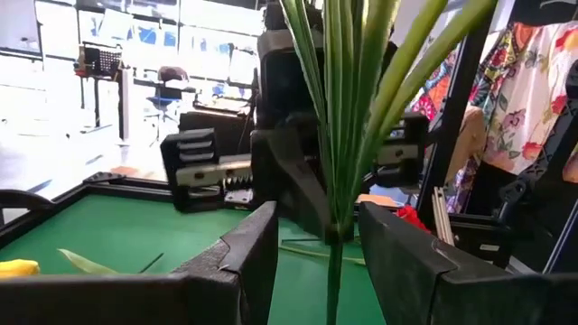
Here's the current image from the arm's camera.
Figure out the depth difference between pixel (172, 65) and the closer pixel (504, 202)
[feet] 9.8 ft
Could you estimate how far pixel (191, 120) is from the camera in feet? 5.7 ft
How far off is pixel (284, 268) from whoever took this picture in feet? 1.5 ft
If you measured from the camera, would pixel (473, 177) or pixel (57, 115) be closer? Pixel (473, 177)
